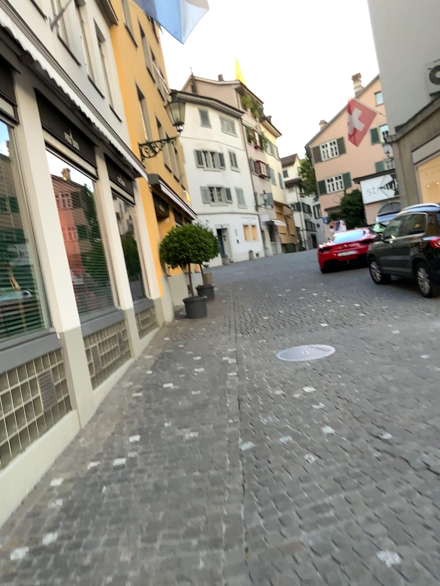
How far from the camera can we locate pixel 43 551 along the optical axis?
8.40 feet

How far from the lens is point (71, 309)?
460 centimetres

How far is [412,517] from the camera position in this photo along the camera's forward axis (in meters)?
2.39

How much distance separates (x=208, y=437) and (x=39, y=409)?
4.45 ft

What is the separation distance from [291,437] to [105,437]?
5.36ft

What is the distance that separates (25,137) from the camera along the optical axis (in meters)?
4.47

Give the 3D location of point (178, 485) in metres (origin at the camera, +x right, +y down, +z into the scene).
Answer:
(-0.26, 1.28, 3.12)

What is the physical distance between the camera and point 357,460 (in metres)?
3.08

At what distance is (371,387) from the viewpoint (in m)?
4.37

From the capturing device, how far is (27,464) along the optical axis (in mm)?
3318

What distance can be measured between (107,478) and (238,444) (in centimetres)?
96

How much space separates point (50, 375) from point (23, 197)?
1.68 metres

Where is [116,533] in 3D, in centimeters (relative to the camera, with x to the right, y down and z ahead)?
(-56, 136, 266)

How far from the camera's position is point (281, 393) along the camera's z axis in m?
4.59

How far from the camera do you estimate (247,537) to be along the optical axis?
2.45 meters

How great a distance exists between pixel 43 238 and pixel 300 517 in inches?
131

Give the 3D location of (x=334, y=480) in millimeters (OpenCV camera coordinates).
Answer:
(685, 1150, 2867)
